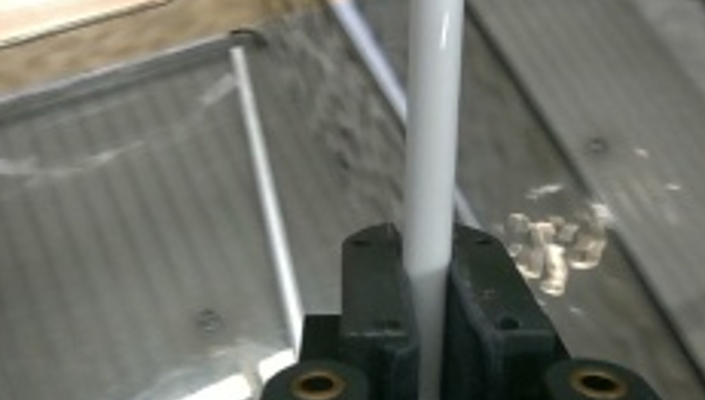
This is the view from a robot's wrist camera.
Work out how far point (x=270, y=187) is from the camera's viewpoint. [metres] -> 0.28 m.
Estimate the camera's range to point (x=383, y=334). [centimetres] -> 8 cm.
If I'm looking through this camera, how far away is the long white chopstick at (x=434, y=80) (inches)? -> 4 in.
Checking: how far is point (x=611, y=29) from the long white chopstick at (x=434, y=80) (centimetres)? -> 30 cm.
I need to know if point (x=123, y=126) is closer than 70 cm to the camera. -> Yes.
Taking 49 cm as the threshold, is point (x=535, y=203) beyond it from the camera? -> No.
